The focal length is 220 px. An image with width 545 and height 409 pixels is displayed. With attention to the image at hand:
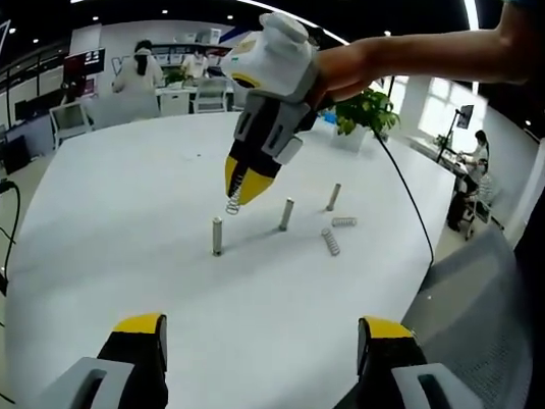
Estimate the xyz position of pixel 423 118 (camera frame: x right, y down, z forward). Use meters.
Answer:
(3.690, -2.175, 4.045)

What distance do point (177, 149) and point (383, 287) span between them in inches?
24.21

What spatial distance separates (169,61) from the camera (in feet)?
13.07

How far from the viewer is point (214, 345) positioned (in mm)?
179

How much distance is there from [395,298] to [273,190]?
31.9 cm

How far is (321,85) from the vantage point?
190 mm

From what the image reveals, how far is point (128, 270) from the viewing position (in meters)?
0.23

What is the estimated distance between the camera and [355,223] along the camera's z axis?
40.3 centimetres

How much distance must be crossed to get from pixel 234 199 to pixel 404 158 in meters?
1.25

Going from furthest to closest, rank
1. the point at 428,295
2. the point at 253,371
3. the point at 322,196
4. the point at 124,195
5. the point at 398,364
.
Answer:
1. the point at 322,196
2. the point at 124,195
3. the point at 428,295
4. the point at 253,371
5. the point at 398,364

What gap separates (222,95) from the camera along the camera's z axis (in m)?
2.82

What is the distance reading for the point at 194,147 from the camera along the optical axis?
612 mm

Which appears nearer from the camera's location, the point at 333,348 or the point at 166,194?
the point at 333,348

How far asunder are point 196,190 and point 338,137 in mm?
701

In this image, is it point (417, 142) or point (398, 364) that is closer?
point (398, 364)

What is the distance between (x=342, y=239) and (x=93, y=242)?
41.9 centimetres

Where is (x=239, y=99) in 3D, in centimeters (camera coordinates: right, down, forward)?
(-33.7, -112.0, 208.4)

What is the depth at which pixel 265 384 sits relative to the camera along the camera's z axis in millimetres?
153

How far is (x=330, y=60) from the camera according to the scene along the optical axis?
0.18 m

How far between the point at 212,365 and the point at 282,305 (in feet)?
0.36

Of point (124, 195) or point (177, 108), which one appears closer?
point (124, 195)

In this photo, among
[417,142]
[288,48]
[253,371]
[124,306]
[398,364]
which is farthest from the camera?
[417,142]

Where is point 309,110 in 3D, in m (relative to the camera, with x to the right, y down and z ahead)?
(0.036, -0.091, 0.193)
